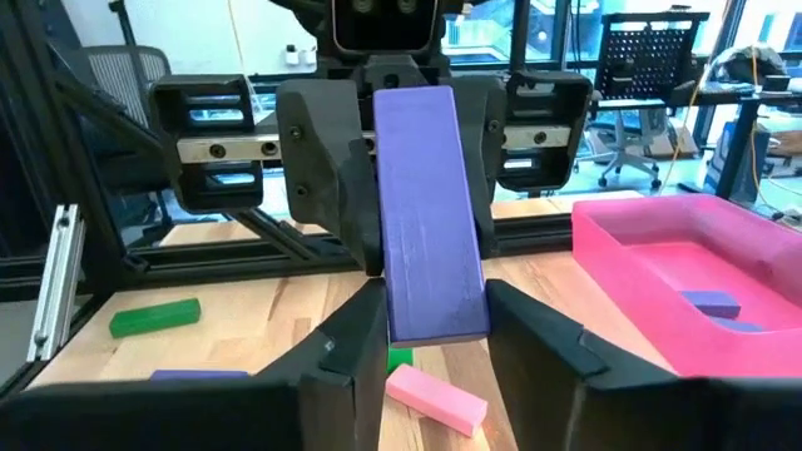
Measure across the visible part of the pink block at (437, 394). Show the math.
Real size ≈ 2.6 cm
Opposite edges: (427, 416), (443, 382)
Apparent size = √((443 - 427)² + (416 - 382)²) = 38 px
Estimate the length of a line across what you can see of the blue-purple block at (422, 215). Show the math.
Real size ≈ 2.4 cm
Opposite edges: (382, 219), (471, 211)
Apparent size = √((471 - 382)² + (219 - 211)²) = 89 px
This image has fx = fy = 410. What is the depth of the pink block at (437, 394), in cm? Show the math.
Distance from the camera = focal length × real size / apparent size = 410 × 2.6 / 38 = 28.1 cm
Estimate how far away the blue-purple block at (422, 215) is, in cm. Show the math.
Distance from the camera = focal length × real size / apparent size = 410 × 2.4 / 89 = 11.1 cm
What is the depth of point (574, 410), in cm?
6.3
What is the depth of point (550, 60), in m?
3.421
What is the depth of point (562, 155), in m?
0.200
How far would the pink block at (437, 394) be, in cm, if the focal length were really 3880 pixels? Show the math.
Distance from the camera = focal length × real size / apparent size = 3880 × 2.6 / 38 = 265.5 cm
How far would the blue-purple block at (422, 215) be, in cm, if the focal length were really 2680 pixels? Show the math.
Distance from the camera = focal length × real size / apparent size = 2680 × 2.4 / 89 = 72.3 cm
